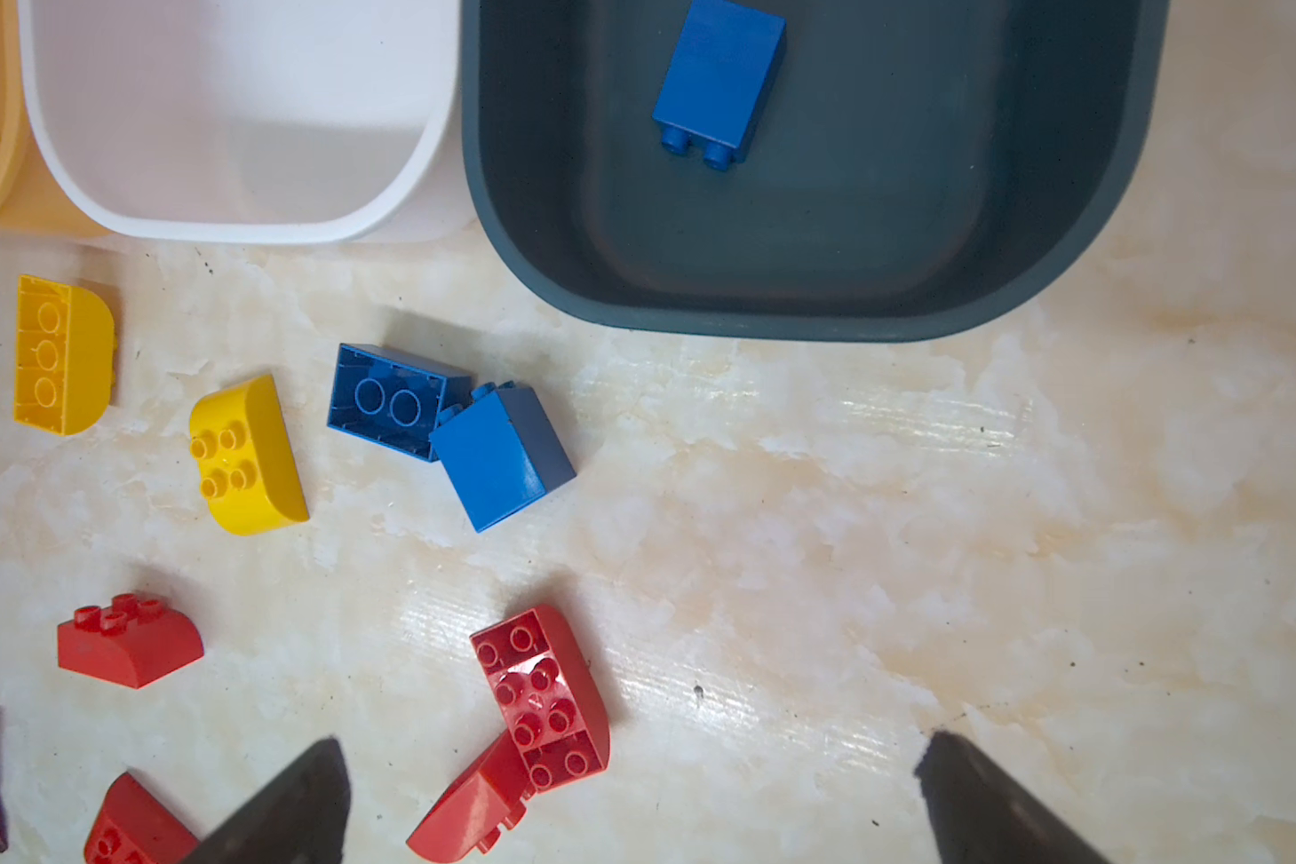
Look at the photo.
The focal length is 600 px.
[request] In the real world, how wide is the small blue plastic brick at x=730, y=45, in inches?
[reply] Somewhere near 1.3 in.
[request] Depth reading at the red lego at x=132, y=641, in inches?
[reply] Roughly 10.6 in from the viewpoint.
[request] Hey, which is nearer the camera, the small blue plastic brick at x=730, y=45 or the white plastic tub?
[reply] The small blue plastic brick is nearer.
